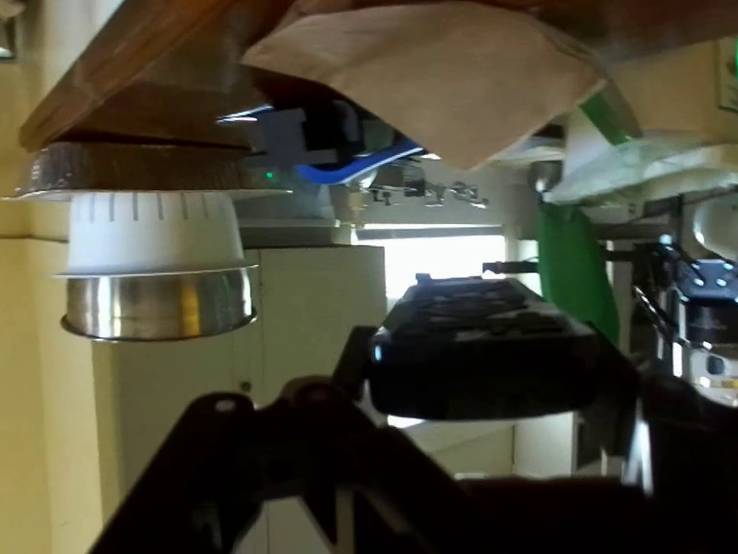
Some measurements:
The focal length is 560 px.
What's the range from the camera to the black remote at pixel [482, 384]? Reply in plain English.
About 13.4 centimetres.
How far is the top counter at pixel [120, 69] from where the picture was taken? Reply in plain English.
I'd estimate 39.9 centimetres.
is the spot at pixel [205, 86] behind the spot at pixel [375, 50] depth-wise
(Y/N)
Y.
Check: the spot at pixel [269, 51] nearer than 13 centimetres to camera? (Y/N)
N.
In this image, which is closer: the spot at pixel [476, 115] or the spot at pixel [71, 322]? Reply in plain English.
the spot at pixel [476, 115]
Depth estimate for the spot at pixel [307, 231], please. Reply in plain English.
Close to 172.4 centimetres.
How far away from the viewer does the spot at pixel [593, 345] sit? Reply in plain English.
I'd estimate 14.0 centimetres.
How far would I have to move to get from the spot at pixel [71, 322] to the top counter at pixel [120, 69] in a straight line? Reply in plain English.
Best guess: 40.2 centimetres.
